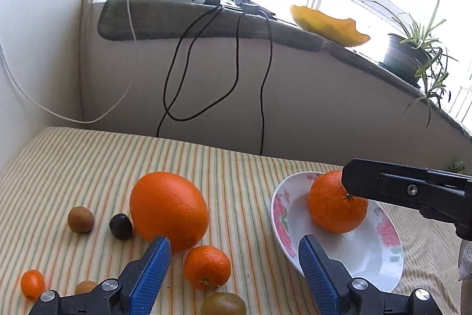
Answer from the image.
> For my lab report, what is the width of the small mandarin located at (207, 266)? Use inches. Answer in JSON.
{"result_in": 1.4}
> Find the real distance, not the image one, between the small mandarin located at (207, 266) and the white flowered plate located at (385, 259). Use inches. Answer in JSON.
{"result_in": 8.1}
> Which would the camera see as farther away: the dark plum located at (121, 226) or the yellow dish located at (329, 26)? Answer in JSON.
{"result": "yellow dish"}
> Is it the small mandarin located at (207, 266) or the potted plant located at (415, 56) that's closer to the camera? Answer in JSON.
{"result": "small mandarin"}
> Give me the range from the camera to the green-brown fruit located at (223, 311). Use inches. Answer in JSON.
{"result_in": 5.6}
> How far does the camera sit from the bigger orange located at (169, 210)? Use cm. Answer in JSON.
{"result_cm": 16.9}
